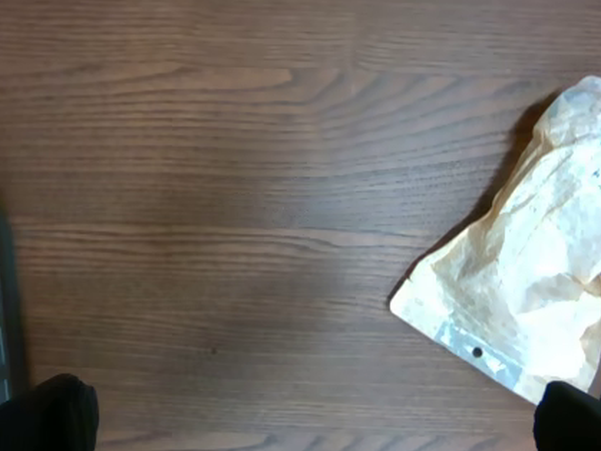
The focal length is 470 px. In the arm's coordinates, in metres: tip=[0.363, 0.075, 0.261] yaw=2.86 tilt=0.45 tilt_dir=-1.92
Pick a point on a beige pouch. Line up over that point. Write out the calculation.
Beige pouch: at (505, 298)
Going straight down, the gripper lands at: (299, 277)
Gap right in the image ≈ 0.146 m
Gap up in the image ≈ -0.011 m
Image right, in the arm's axes = (cos(yaw), sin(yaw)) = (cos(2.86), sin(2.86)) = (-0.961, 0.278)
Image up, in the arm's axes = (-sin(yaw), cos(yaw)) = (-0.278, -0.961)
Move = gap right · image right + gap up · image up = 0.146 · (-0.961, 0.278) + (-0.011) · (-0.278, -0.961) = (-0.137, 0.051) m
Target = tip + move = (0.363, 0.075) + (-0.137, 0.051) = (0.226, 0.126) m
Length of the move = √((-0.137)² + 0.051²) = 0.146 m
Already lined up (within 0.02 m)? 0.146 ≥ 0.02, so no
